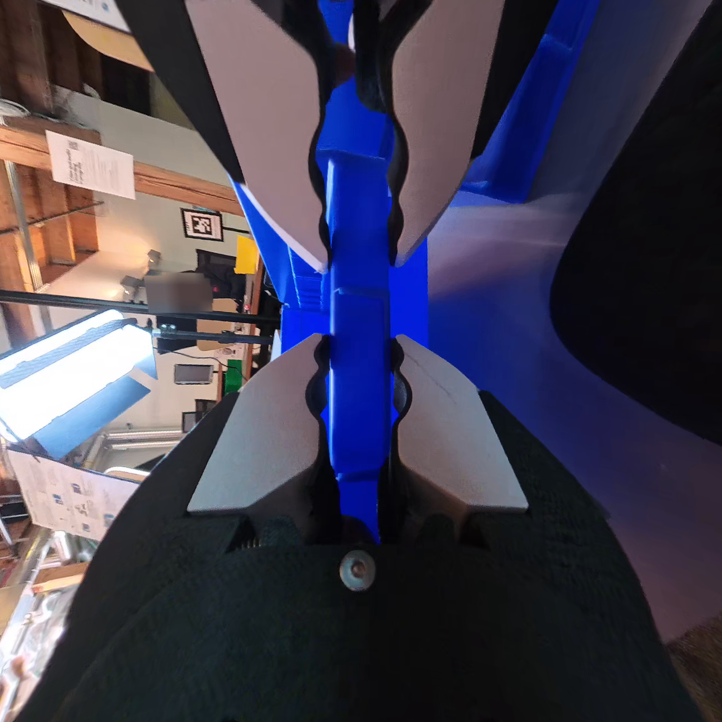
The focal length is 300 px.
Q: What's the depth to the blue lid at (509,135)? Roughly is fine.
A: 15 cm
Q: Which sits in front relative to the camera, point (457,20) or the square black-and-white marker at (202,225)?
A: Point (457,20)
Q: Estimate the camera's range to the bright light panel at (69,371). Roughly is fine.
A: 61 cm
Q: What is the depth value of point (695,5)? Roughly is fine.
A: 13 cm
